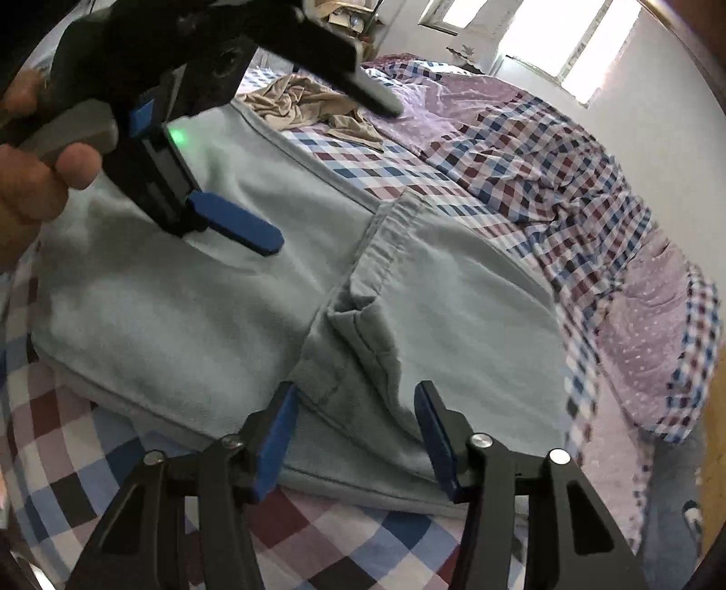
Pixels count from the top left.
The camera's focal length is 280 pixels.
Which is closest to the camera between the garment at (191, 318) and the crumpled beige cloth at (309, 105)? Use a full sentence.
The nearer to the camera, of the garment at (191, 318) and the crumpled beige cloth at (309, 105), is the garment.
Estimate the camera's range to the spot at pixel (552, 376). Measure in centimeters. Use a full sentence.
In camera coordinates, the spot at pixel (552, 376) has a depth of 19.1 cm.
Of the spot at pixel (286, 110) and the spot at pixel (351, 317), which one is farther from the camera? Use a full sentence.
Of the spot at pixel (351, 317) and the spot at pixel (286, 110), the camera is farther from the spot at pixel (286, 110).
